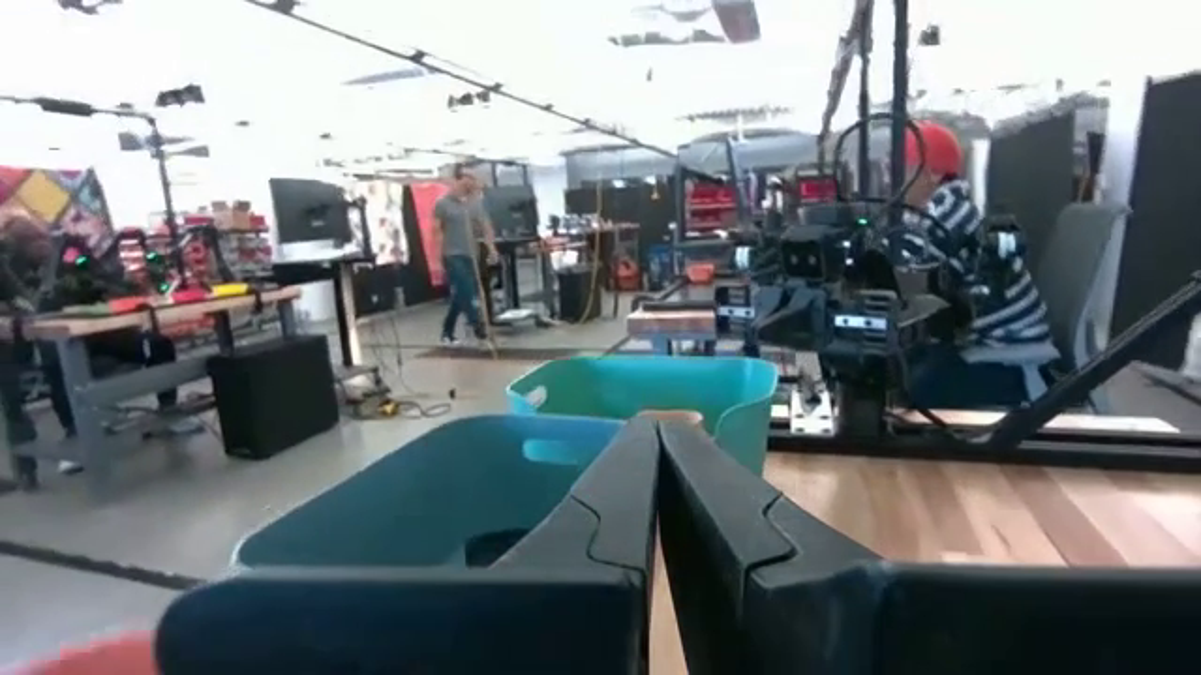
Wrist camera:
### Is the width of the monitor @ (310, 203) above 1 foot?
Yes.

### Who's closer to the camera, the teal basket @ (610, 387) or the monitor @ (310, 203)?
teal basket

### Please report the distance between the lens and the orange basket @ (699, 270). Measure in feet. No need to be exact. Digits only.
8

